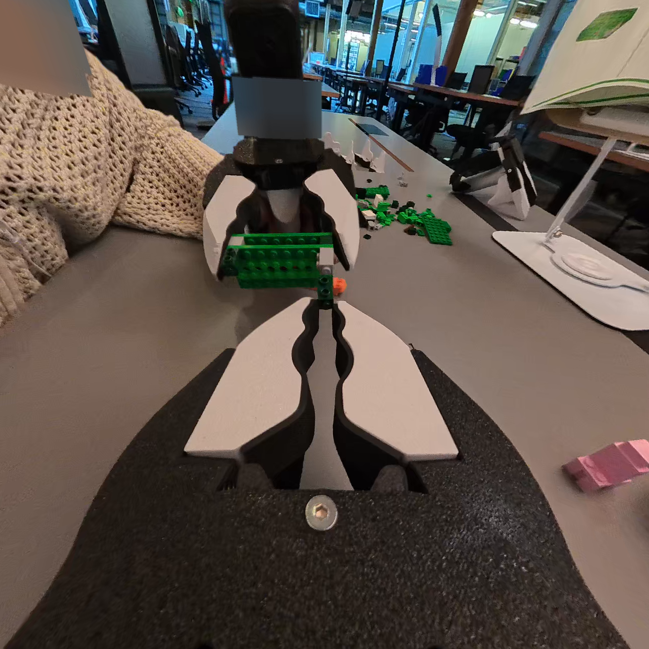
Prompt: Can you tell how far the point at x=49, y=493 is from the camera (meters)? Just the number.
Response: 0.13

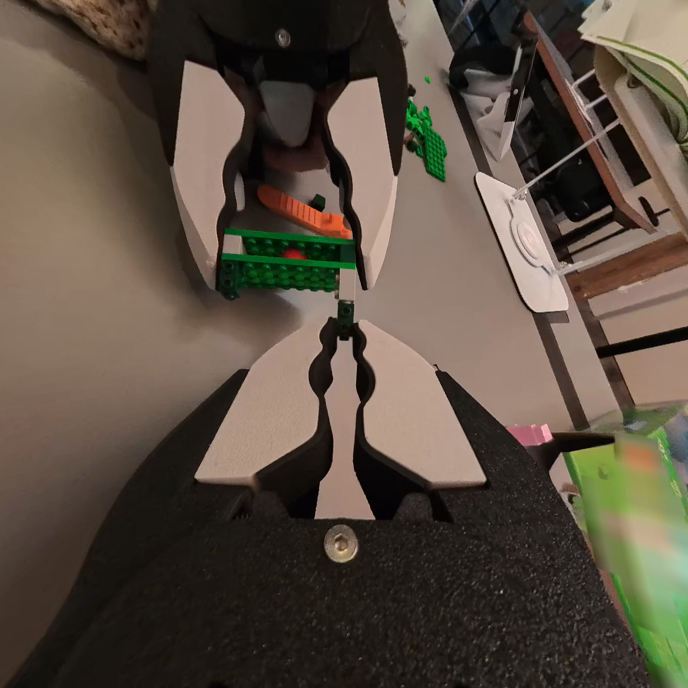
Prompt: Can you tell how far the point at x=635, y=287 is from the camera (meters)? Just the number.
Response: 2.76

